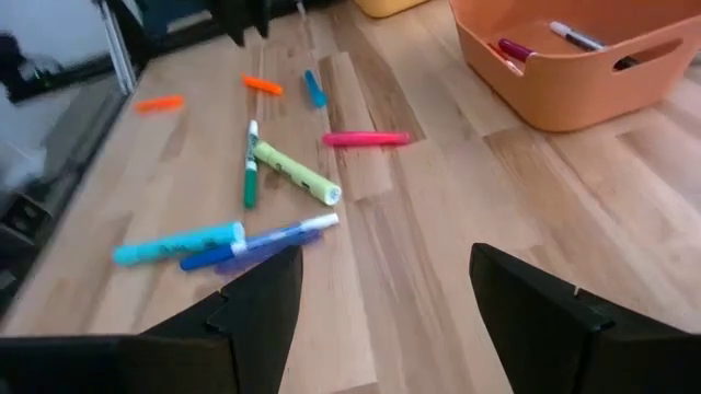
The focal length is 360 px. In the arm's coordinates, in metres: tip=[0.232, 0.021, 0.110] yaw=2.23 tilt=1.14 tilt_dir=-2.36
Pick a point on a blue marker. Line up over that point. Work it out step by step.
Blue marker: pixel (195, 241)
Spot straight below the gripper: (438, 382)
Error right in the picture ≈ -0.183 m
Error up in the picture ≈ 0.119 m
Picture right, in the arm's axes = (cos(yaw), sin(yaw)) = (cos(2.23), sin(2.23)) = (-0.612, 0.790)
Picture up, in the arm's axes = (-sin(yaw), cos(yaw)) = (-0.790, -0.612)
Move = error right × picture right + error up × picture up = -0.183 × (-0.612, 0.790) + 0.119 × (-0.790, -0.612) = (0.018, -0.217) m
New position = tip + move = (0.232, 0.021) + (0.018, -0.217) = (0.250, -0.196) m
Length of the move = √(0.018² + (-0.217)²) = 0.218 m
Lined up to begin with (within 0.02 m)? 0.218 ≥ 0.02, so no
